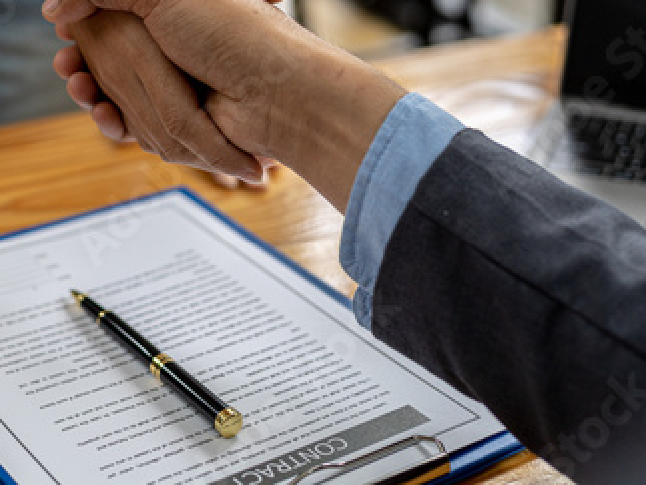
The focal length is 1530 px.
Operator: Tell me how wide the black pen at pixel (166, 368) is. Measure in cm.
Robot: approximately 1.1 centimetres
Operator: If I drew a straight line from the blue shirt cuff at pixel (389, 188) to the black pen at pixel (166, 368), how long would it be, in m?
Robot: approximately 0.149 metres
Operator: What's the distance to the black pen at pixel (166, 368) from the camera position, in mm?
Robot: approximately 727 millimetres
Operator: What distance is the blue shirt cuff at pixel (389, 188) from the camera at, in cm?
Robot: approximately 65.7 centimetres
